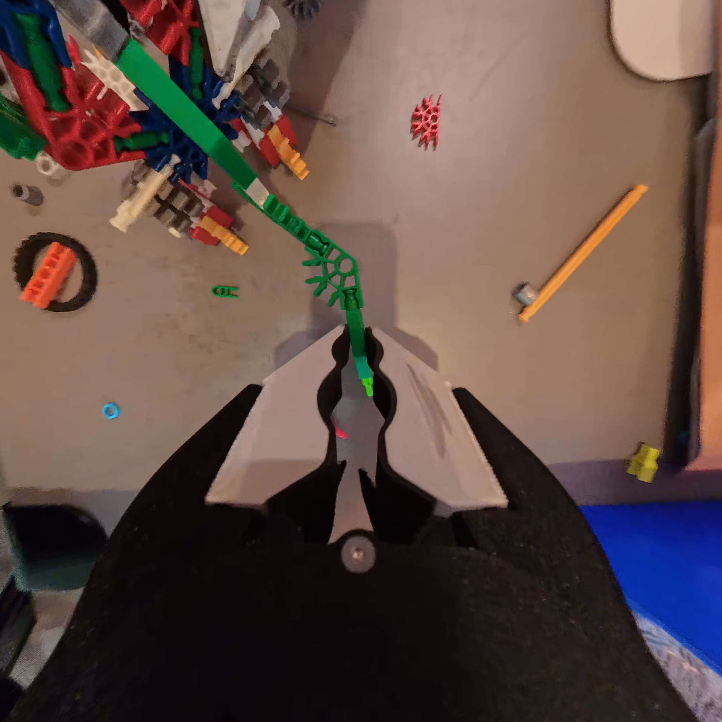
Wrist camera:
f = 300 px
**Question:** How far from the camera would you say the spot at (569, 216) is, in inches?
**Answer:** It's about 6.4 inches away.

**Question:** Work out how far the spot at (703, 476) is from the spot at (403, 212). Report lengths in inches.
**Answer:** Just about 9.0 inches.

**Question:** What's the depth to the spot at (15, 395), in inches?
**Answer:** Its depth is about 7.6 inches.

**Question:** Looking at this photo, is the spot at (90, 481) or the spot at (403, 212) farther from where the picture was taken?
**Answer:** the spot at (90, 481)

